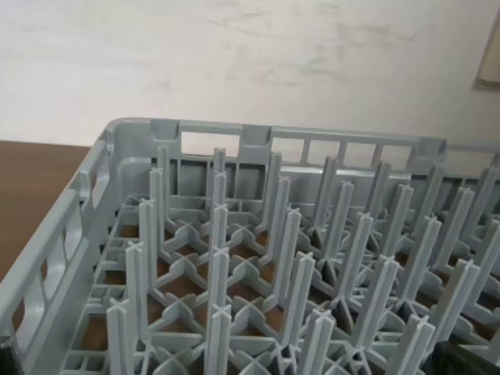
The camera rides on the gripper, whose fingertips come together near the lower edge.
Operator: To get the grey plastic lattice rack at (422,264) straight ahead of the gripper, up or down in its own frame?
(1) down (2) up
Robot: (1)
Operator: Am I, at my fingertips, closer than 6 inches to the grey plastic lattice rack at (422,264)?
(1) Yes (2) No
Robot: (2)
